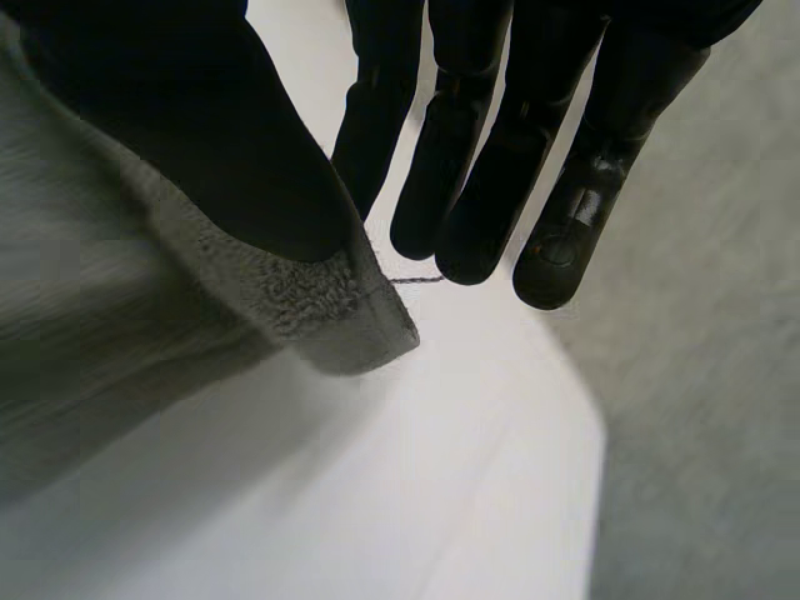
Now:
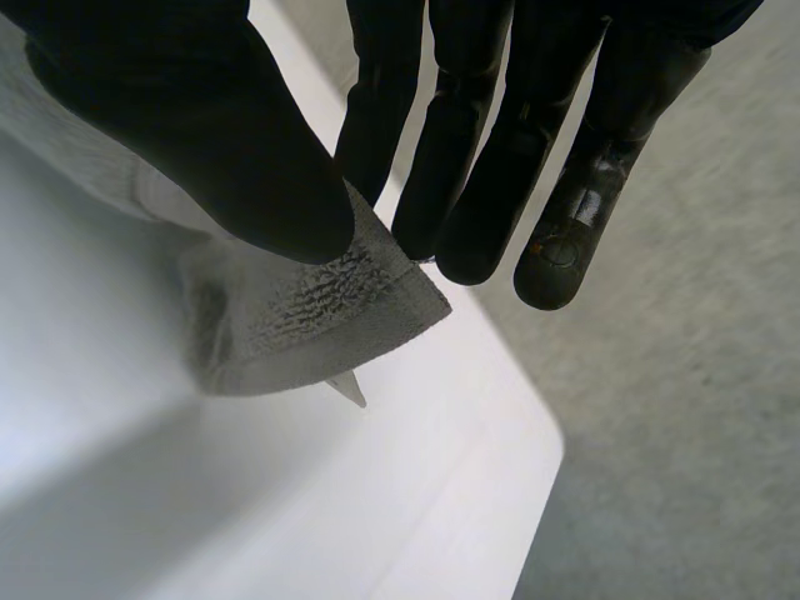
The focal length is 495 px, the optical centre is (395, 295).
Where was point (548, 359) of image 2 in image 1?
[586, 318]
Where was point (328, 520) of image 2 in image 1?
[332, 509]
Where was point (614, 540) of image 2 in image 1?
[659, 544]
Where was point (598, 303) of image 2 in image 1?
[656, 243]
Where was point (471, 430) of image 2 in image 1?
[512, 394]
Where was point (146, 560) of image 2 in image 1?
out of view
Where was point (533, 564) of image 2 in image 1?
hidden
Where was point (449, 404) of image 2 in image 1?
[484, 357]
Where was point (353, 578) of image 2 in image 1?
out of view
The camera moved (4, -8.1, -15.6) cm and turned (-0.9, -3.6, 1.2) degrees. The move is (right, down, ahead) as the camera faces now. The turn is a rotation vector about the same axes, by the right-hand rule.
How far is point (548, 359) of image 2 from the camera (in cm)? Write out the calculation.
Same point in image 1: (586, 318)
Lens distortion: small
Corrected for the turn = (586, 318) rotated by (0.9, 3.6, -1.2) degrees = (623, 306)
Shift in x = 623 - 548 = 75 px
Pixels from centre = 623 - 395 = 228 px
Depth = (focal length * move right - pixels from centre * move ahead) / shift = (495 * 4 - 228 * (-15.6)) / 75 = (1980 - (-3556.8)) / 75 = 5536.8 / 75 = 73.8 cm
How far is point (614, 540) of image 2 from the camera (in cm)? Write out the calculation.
Same point in image 1: (659, 544)
Lens distortion: small
Corrected for the turn = (659, 544) rotated by (0.9, 3.6, -1.2) degrees = (703, 537)
Shift in x = 703 - 614 = 89 px
Pixels from centre = 703 - 395 = 308 px
Depth = (focal length * move right - pixels from centre * move ahead) / shift = (495 * 4 - 308 * (-15.6)) / 89 = (1980 - (-4804.8)) / 89 = 6784.8 / 89 = 76.2 cm
